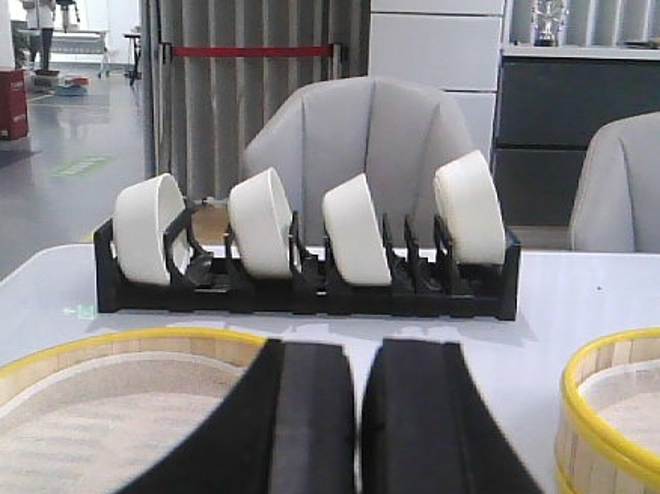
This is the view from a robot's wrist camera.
What is the Euclidean distance between the point at <520, 488> and the point at <338, 232> in centimetres? Number only. 61.9
nearer the camera? the point at <427, 395> or the point at <645, 190> point at <427, 395>
Range to the point at <172, 182> in centimetres? Number only. 76.9
How far off is the point at <351, 247> from whoever took this picture in centimetres? Number only. 69.8
depth of the point at <338, 232>
Use centimetres. Number only. 69.9
I'd like the distance from the camera to the point at <520, 488>. Use centimetres. Number only. 8.1
From the point at <172, 182>, how far is the point at <351, 247> in centimetres? Number only. 20.7
